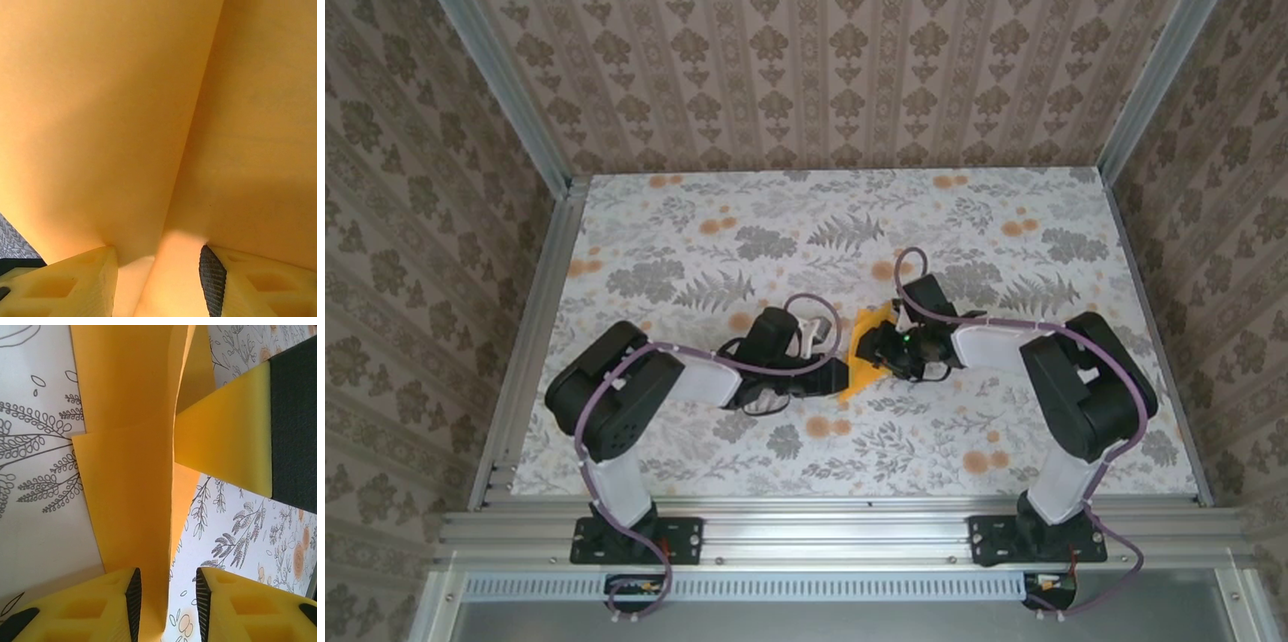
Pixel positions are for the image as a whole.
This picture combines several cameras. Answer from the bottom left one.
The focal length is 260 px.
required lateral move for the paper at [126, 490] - left
